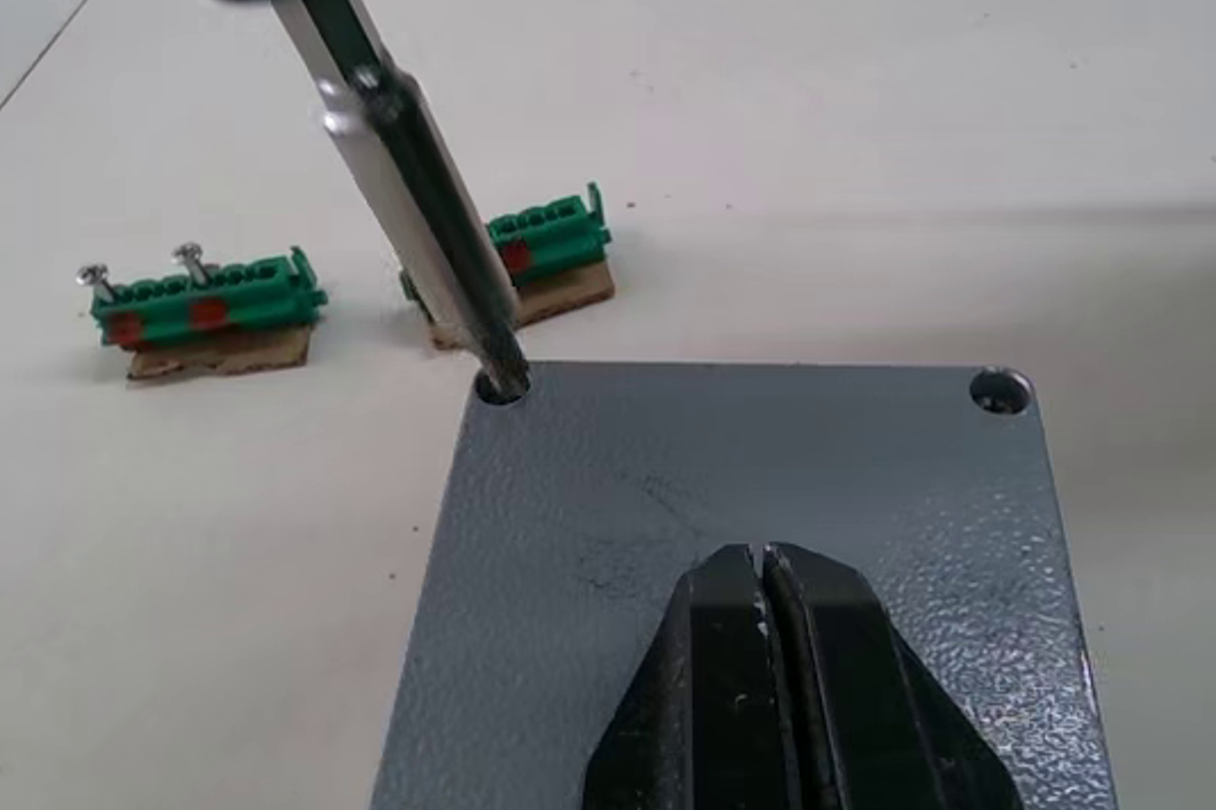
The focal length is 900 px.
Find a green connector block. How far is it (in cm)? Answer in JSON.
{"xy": [265, 294], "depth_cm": 19.8}
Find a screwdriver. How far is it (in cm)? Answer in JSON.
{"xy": [381, 124], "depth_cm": 8.6}
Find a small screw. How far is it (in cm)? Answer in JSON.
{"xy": [92, 276], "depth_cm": 19.6}
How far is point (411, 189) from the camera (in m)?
0.10
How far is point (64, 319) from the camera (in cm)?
21.4
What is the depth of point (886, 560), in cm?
10.4
